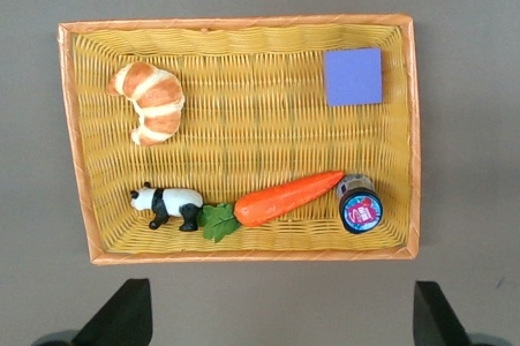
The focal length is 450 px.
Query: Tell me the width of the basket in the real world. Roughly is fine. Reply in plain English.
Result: I'd say 28 cm.
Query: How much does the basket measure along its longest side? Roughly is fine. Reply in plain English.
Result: I'd say 40 cm.
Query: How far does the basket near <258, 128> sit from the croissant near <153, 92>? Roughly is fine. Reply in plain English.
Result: That's roughly 13 cm.
